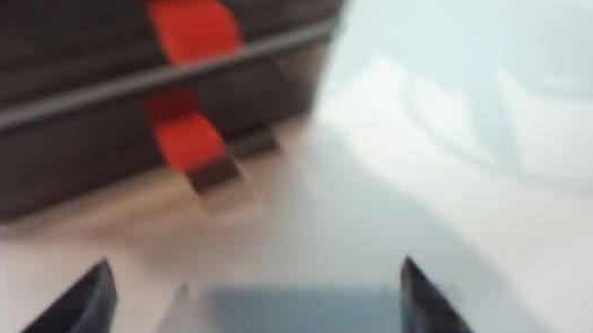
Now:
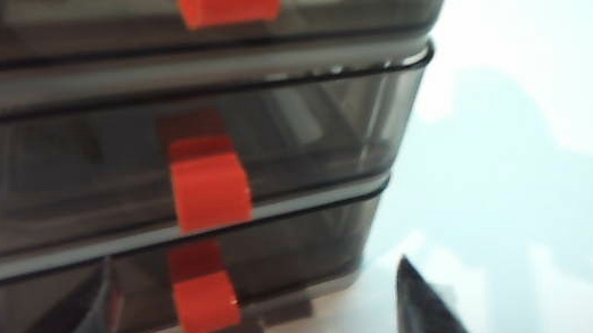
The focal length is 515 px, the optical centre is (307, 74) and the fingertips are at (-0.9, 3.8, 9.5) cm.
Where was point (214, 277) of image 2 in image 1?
[194, 118]
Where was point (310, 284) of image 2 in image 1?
[272, 124]
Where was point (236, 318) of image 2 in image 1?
[220, 152]
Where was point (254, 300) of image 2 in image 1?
[226, 139]
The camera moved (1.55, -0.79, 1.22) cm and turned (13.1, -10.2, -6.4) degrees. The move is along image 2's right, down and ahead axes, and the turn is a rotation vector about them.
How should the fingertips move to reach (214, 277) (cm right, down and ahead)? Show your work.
In image 1: (194, 118)
Lens distortion: small
Corrected for the turn = (194, 118) rotated by (-13.1, 10.2, 6.4) degrees = (274, 230)
Shift in x = 274 - 214 = 60 px
Pixels from centre = 274 - 307 = -33 px
Depth = (focal length * move right - pixels from centre * move ahead) / shift = (515 * 1.55 - (-33) * 1.22) / 60 = (798.25 - (-40.26)) / 60 = 838.51 / 60 = 14.0 cm
Right of the camera = (x - centre x) * depth / focal length = (214 - 307) * 14.0 / 515 = -2.5 cm
Down from the camera = (y - centre y) * depth / focal length = (277 - 74) * 14.0 / 515 = 5.5 cm
Offset = (right, down, depth) - fingertips = (-2.5, 5.5, 14.0) - (-0.9, 3.8, 9.5) = (-1.6, 1.7, 4.5) cm
Would the fingertips close on that exact spot? no
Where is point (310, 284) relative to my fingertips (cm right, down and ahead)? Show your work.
In image 1: (272, 124)
Lens distortion: small
Corrected for the turn = (272, 124) rotated by (-13.1, 10.2, 6.4) degrees = (352, 249)
Shift in x = 352 - 310 = 42 px
Pixels from centre = 352 - 307 = 45 px
Depth = (focal length * move right - pixels from centre * move ahead) / shift = (515 * 1.55 - 45 * 1.22) / 42 = (798.25 - 54.9) / 42 = 743.35 / 42 = 17.7 cm
Right of the camera = (x - centre x) * depth / focal length = (310 - 307) * 17.7 / 515 = 0.1 cm
Down from the camera = (y - centre y) * depth / focal length = (284 - 74) * 17.7 / 515 = 7.2 cm
Offset = (right, down, depth) - fingertips = (0.1, 7.2, 17.7) - (-0.9, 3.8, 9.5) = (1.0, 3.4, 8.2) cm
Would the fingertips close on that exact spot? no
